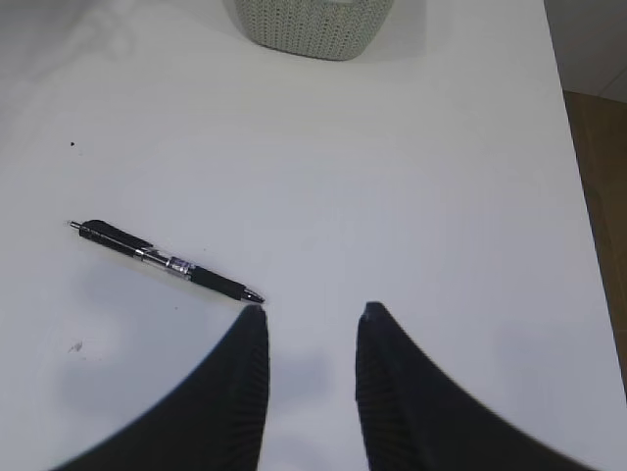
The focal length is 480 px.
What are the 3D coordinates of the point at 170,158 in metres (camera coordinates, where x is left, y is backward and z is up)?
(0.116, -0.386, 0.047)

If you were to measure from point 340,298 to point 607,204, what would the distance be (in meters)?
1.299

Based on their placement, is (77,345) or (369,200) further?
(369,200)

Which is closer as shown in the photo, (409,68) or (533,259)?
(533,259)

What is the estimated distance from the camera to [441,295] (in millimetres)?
371

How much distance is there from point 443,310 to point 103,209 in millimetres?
265

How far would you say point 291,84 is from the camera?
44.4cm

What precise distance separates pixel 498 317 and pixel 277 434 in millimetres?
186

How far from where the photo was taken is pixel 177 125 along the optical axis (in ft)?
1.320

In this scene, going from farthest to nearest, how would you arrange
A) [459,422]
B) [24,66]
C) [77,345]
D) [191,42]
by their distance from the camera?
[191,42], [24,66], [77,345], [459,422]

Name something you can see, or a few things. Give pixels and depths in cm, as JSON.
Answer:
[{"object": "grey-green basket", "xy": [309, 25], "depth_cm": 41.9}]

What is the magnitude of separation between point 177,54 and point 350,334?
0.951ft

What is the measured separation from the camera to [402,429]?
7.3 cm

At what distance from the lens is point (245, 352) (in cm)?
9.1

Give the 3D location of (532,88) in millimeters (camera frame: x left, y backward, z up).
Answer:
(-222, -495, 131)

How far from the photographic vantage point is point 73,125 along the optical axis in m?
0.385

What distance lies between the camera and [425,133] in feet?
1.457

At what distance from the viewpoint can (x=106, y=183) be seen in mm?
367
